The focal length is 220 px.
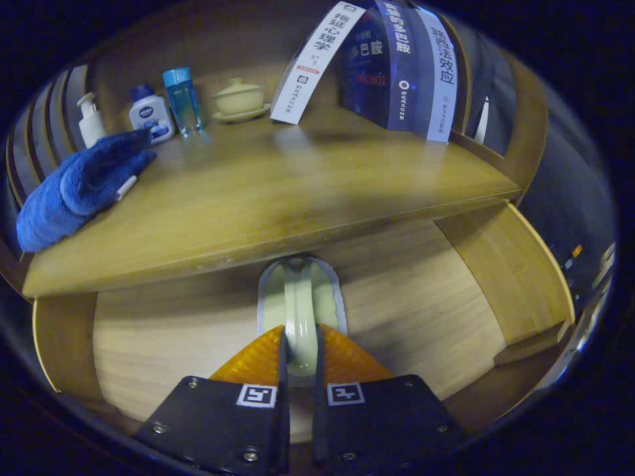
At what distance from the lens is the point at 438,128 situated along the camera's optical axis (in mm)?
181

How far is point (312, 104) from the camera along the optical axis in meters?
0.315

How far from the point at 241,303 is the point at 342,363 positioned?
4.86 inches

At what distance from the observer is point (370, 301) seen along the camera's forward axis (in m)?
0.186

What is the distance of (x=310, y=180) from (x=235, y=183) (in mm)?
49

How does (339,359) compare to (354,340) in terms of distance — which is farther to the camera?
(354,340)

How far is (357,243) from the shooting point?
0.752 feet

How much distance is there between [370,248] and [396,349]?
11.9 cm

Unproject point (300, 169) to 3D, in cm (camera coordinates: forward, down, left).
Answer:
(14.0, -5.3, 1.1)

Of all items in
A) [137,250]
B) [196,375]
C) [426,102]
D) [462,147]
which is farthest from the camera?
[462,147]

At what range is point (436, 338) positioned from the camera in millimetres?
161

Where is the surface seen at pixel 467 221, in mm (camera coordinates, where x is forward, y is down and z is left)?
(199, -23, -168)

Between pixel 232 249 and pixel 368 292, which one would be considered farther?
pixel 368 292

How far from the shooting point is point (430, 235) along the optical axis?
0.788 ft

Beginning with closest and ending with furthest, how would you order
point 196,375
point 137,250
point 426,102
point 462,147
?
1. point 137,250
2. point 196,375
3. point 426,102
4. point 462,147

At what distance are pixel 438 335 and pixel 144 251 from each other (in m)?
0.242

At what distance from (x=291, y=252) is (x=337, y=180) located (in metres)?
0.061

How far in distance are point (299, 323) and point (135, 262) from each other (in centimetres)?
10.8

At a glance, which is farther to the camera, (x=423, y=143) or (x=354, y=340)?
(x=423, y=143)

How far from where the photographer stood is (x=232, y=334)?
6.29 inches

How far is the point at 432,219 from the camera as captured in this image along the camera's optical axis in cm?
11.9

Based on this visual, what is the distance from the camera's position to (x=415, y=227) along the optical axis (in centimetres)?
24.9

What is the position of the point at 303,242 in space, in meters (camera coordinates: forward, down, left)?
(0.101, 0.002, 0.007)
